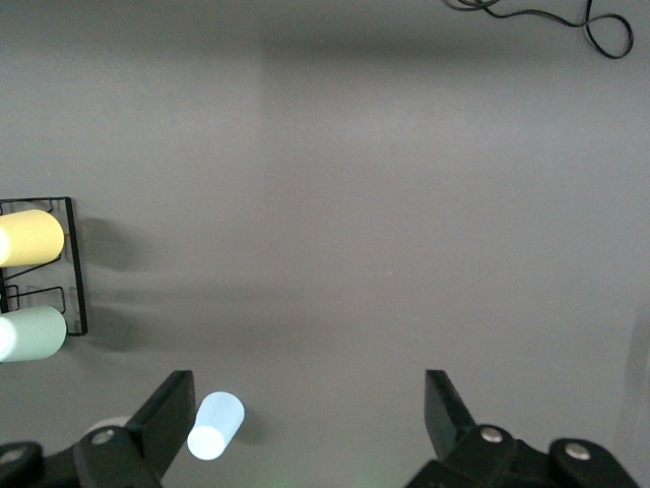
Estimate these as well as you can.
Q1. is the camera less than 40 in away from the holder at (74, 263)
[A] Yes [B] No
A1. [A]

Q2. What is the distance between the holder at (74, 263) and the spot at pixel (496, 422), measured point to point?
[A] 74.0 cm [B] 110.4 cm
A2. [A]

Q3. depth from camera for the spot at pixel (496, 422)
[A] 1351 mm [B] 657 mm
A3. [B]

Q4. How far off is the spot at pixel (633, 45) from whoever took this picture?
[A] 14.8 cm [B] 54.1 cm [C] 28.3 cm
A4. [B]

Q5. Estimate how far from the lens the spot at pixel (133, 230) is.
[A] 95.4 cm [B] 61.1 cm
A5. [B]

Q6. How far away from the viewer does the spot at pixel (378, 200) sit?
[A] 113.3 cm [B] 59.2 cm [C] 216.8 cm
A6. [B]

